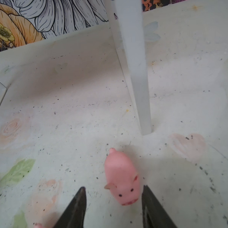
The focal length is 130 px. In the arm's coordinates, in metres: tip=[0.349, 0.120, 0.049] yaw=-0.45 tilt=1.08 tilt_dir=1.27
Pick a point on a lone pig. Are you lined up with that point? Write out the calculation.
Lone pig: pixel (121, 181)
Where the gripper would land if lowered vertically: (119, 196)
Gap right in the picture ≈ 0.003 m
Gap up in the picture ≈ 0.012 m
Picture right, in the arm's axes = (cos(yaw), sin(yaw)) = (cos(-0.45), sin(-0.45)) = (0.900, -0.435)
Picture up, in the arm's axes = (-sin(yaw), cos(yaw)) = (0.435, 0.900)
Move = gap right · picture right + gap up · picture up = 0.003 · (0.900, -0.435) + 0.012 · (0.435, 0.900) = (0.008, 0.009) m
Goal = tip + move = (0.349, 0.120) + (0.008, 0.009) = (0.357, 0.129) m
Distance to move = √(0.008² + 0.009²) = 0.012 m
Lined up (within 0.02 m)? 0.012 < 0.02, so yes
